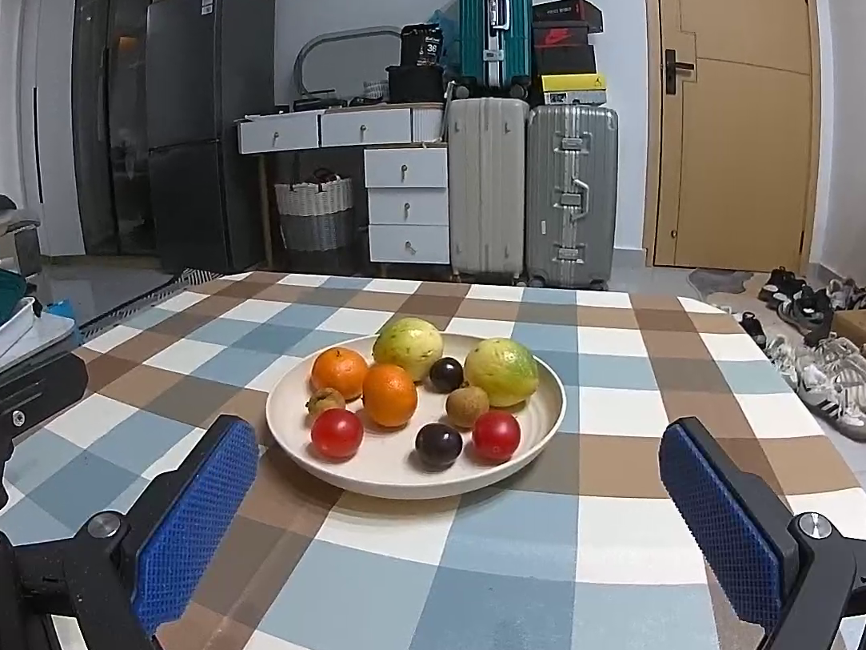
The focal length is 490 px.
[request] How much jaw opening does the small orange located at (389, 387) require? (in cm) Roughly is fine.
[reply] Roughly 4 cm.
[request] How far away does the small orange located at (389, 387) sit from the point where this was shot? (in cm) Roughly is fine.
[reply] The camera is 31 cm from the small orange located at (389, 387).
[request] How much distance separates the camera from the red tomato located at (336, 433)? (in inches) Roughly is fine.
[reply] Around 11 in.
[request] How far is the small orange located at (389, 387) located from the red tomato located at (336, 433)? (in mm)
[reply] Somewhere around 48 mm.
